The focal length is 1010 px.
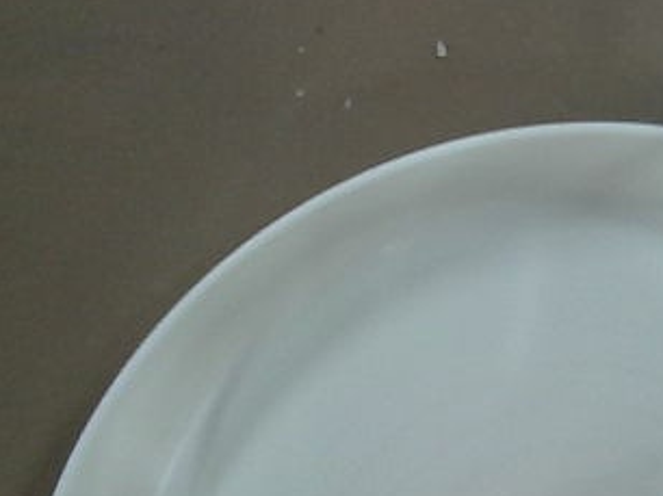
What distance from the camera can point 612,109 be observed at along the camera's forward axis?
0.184m

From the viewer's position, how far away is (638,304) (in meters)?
0.176

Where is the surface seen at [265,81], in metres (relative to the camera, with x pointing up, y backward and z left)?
(0.030, -0.187, 0.012)

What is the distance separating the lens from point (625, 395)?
17.6cm

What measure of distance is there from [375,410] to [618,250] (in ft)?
0.171

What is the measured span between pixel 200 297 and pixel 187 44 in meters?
0.049

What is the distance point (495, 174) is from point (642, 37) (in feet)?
0.137

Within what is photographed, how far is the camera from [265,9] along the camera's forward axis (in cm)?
18.7

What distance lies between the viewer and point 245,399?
0.585 feet

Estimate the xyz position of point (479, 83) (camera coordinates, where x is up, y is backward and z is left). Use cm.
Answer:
(3.0, -18.5, -2.7)

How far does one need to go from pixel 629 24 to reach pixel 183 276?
0.095 meters

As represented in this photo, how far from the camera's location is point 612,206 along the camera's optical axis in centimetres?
17.3

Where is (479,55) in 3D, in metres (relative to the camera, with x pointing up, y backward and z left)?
(0.036, -0.185, -0.027)

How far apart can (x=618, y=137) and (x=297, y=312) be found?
0.207ft

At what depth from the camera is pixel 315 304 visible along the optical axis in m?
0.177

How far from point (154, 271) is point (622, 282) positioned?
0.085 metres

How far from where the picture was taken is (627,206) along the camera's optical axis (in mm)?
173

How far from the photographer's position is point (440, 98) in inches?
7.29
